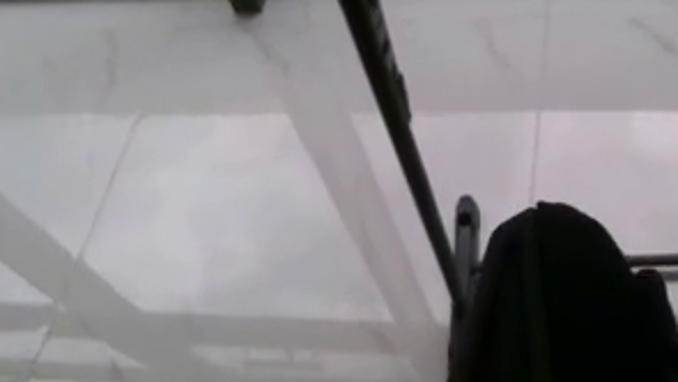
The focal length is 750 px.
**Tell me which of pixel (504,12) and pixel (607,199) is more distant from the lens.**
Given pixel (504,12) and pixel (607,199), the farther one from the lens is pixel (504,12).

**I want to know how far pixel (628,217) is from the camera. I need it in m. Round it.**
The depth of pixel (628,217) is 1.1 meters.

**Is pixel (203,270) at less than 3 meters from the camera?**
Yep

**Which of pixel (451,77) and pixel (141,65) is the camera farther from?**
Measured from the camera, the farther of pixel (451,77) and pixel (141,65) is pixel (141,65).

